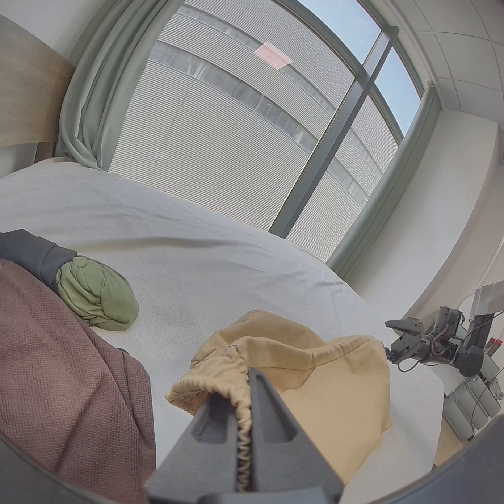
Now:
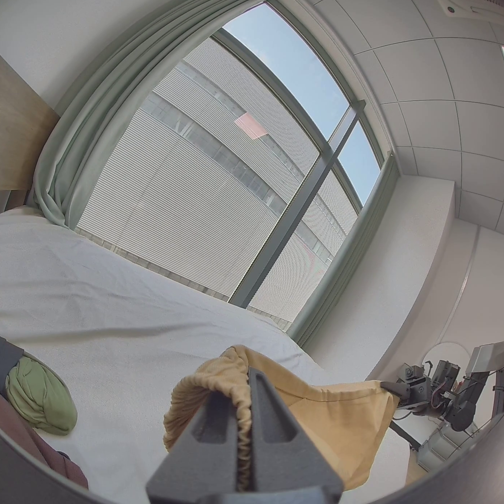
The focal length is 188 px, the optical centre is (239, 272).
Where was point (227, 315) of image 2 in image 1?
[269, 241]
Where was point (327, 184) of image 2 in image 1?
[363, 114]
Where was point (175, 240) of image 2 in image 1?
[210, 172]
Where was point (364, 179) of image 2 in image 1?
[405, 106]
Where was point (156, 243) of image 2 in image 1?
[191, 176]
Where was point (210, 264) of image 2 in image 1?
[247, 195]
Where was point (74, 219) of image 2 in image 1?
[107, 161]
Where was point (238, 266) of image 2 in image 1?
[275, 196]
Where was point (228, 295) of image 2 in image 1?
[266, 227]
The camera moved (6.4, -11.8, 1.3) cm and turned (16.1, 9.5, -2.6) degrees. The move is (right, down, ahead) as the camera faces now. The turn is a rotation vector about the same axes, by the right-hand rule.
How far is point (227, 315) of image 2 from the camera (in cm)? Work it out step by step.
In image 1: (269, 241)
Lens distortion: small
With the camera's turn undone = (269, 241) rotated by (-16.1, -9.5, 2.6) degrees = (237, 295)
Parallax in y = 295 - 315 = -20 px
Pixels from centre = 295 - 272 = 23 px
Depth = (focal length * move down - pixels from centre * move ahead) / parallax = (188 * (-11.8) - 23 * 1.3) / (-20) = (-2218.4 - 29.9) / (-20) = -2248.3 / (-20) = 112.4 cm
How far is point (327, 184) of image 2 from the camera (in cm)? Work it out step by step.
In image 1: (363, 114)
Lens distortion: too large to triangulate
Depth by eye: about 158.0 cm
